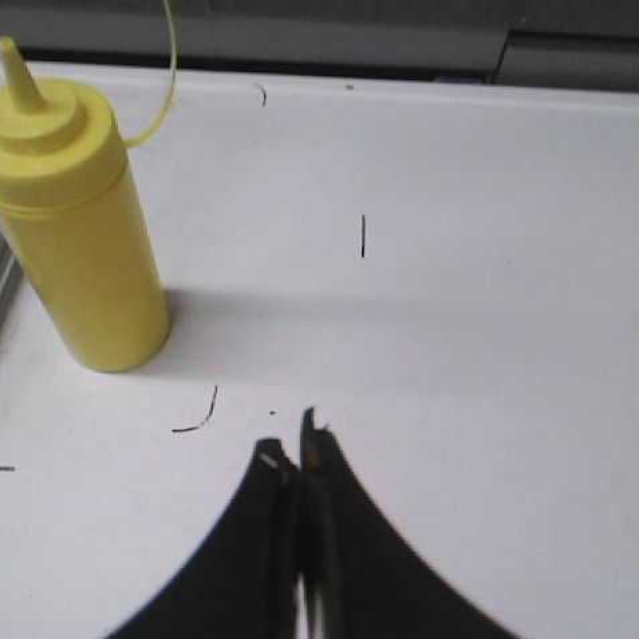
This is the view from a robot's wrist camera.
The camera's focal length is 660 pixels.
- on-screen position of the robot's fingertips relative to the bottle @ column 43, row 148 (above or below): Below.
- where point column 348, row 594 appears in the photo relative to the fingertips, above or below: Below.
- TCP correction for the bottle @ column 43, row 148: 9.8 cm left / 3.8 cm up.
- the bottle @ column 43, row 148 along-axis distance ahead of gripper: 16.3 cm.
